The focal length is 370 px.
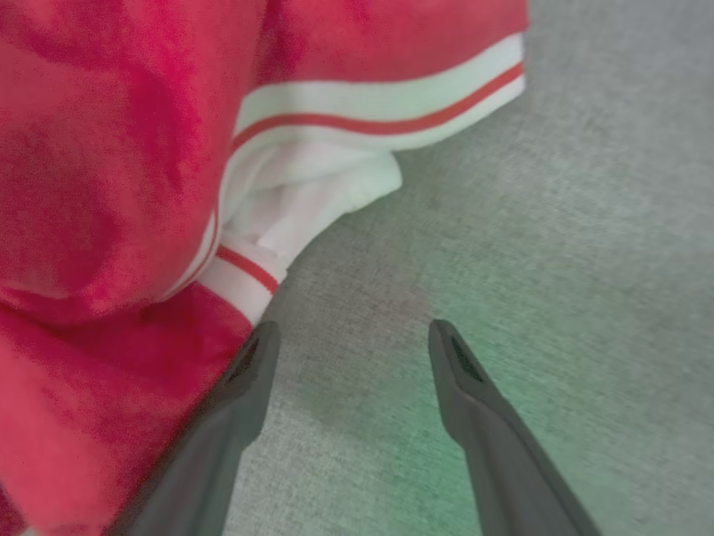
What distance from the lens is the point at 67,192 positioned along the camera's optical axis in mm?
62

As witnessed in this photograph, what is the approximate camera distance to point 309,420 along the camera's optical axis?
0.412ft

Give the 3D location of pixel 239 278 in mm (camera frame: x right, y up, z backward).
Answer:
(-33, -3, -104)

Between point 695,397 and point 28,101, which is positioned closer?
point 28,101

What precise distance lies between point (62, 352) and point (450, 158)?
0.12 metres

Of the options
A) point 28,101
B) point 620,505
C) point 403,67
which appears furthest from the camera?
point 620,505

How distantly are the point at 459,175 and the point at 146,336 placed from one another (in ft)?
0.34

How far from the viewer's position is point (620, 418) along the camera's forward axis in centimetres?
12.3

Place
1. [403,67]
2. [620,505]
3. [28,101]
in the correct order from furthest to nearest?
[620,505] → [403,67] → [28,101]

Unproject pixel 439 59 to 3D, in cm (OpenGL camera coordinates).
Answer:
(2.1, 5.3, -9.4)

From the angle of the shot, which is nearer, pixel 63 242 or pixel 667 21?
pixel 63 242

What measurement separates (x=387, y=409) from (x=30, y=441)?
0.308 feet

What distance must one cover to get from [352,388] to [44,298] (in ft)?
0.29

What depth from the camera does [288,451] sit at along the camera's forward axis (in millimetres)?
127

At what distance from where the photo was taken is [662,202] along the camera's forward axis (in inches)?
4.97

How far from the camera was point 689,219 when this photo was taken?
12.6 centimetres

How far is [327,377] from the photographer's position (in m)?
0.12

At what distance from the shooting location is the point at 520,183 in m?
0.12

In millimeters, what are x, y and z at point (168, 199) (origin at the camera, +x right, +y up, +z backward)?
(-36, 13, -69)

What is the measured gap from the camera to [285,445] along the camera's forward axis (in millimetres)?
126

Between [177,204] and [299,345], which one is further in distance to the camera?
[299,345]

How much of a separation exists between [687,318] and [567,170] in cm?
6.5

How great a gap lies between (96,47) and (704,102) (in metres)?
0.18
